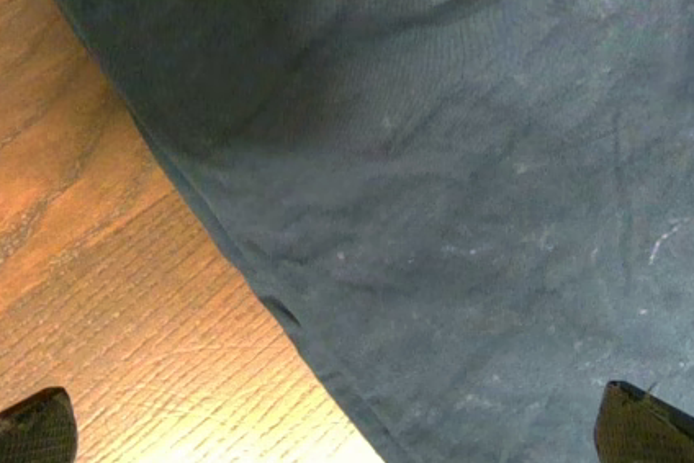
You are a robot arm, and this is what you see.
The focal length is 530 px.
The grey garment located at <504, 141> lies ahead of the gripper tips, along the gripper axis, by 13.5 cm.
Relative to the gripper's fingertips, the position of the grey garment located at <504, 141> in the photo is higher.
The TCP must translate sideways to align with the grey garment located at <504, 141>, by 6.8 cm right.
